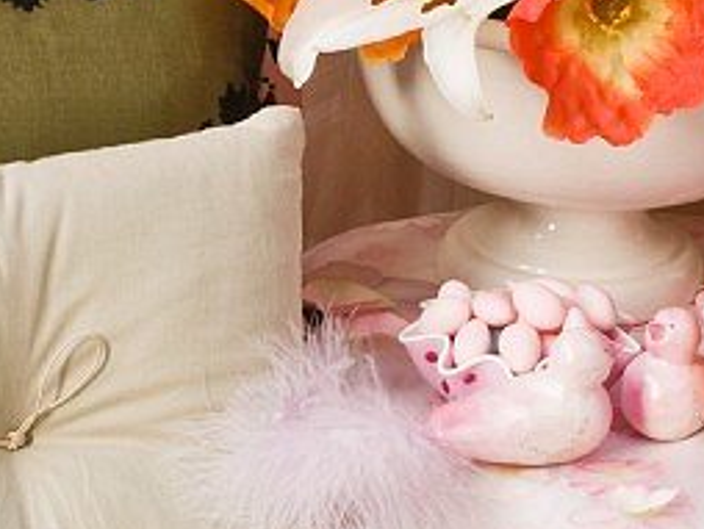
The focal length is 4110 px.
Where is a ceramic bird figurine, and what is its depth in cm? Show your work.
Pixel: (514, 372)
Edges: (411, 322), (611, 422)
Size in the image = √((611 - 411)² + (422 - 322)²) = 224 px
True size ≈ 10.0 cm
Depth = focal length × true size / size in the image = 4110 × 10.0 / 224 = 183.5 cm
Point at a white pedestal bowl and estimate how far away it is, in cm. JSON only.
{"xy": [600, 181], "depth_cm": 189.7}
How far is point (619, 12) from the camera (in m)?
1.824
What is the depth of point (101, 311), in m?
1.835
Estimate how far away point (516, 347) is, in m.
1.837
